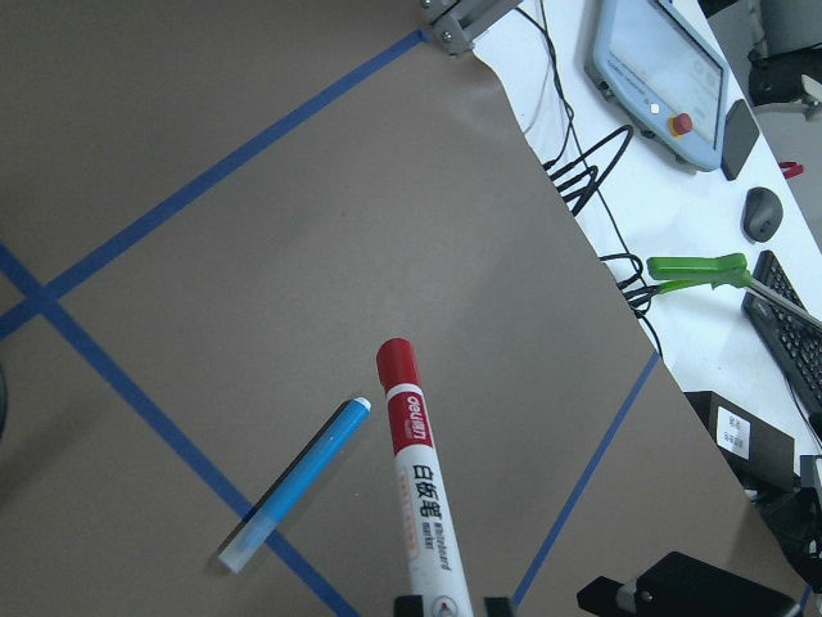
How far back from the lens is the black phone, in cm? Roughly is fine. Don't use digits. one hundred three centimetres
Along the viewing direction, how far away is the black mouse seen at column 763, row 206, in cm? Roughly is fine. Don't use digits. one hundred two centimetres
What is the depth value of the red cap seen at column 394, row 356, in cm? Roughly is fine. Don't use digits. twenty-three centimetres
